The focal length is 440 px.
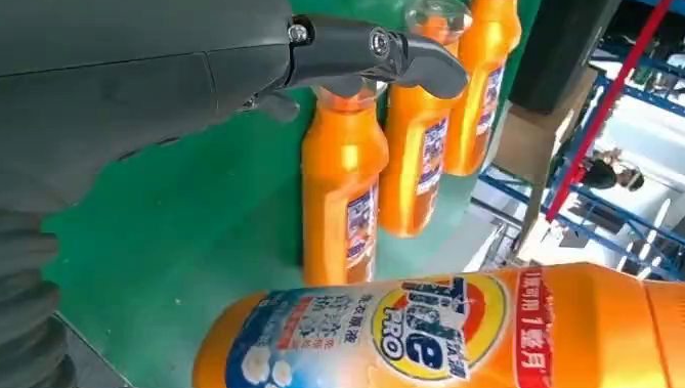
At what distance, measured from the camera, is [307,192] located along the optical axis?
0.402m

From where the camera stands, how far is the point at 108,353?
1.019 feet

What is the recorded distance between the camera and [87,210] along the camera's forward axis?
0.251 meters

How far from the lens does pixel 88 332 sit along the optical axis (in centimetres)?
28.8

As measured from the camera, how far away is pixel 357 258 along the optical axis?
0.467 meters
